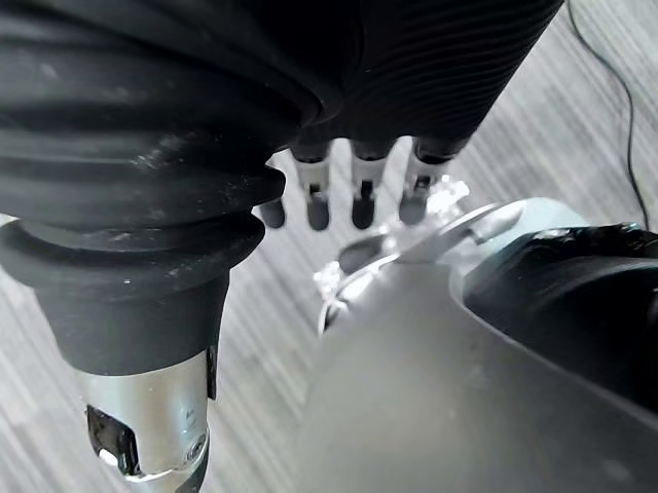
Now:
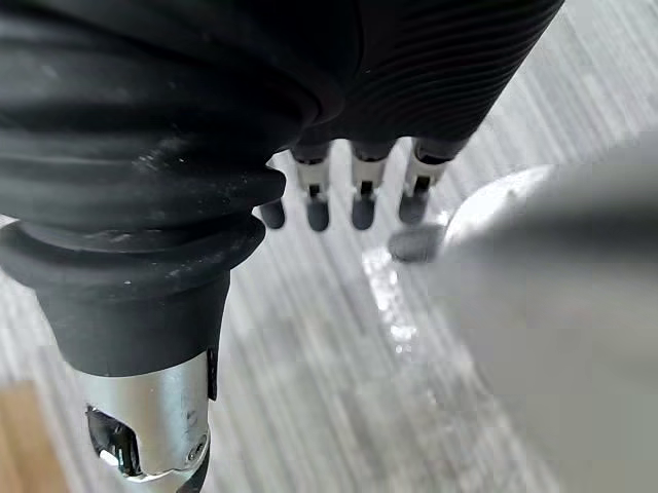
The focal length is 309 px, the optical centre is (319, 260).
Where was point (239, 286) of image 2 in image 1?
hidden
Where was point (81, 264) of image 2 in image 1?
on the gripper
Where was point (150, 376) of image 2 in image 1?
on the gripper
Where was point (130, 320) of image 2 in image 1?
on the gripper
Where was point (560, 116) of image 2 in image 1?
hidden
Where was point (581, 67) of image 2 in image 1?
hidden
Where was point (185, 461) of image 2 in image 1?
on the gripper
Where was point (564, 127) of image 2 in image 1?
hidden
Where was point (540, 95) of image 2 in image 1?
hidden
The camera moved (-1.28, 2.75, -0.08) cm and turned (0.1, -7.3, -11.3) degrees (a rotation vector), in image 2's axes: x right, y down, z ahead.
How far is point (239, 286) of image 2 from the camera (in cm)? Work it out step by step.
Match in image 1: hidden, so can't triangulate
Estimated depth ≈ 62.7 cm
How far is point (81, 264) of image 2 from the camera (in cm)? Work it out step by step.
Match in image 1: it moves with the camera, so can't triangulate
Estimated depth ≈ 5.4 cm
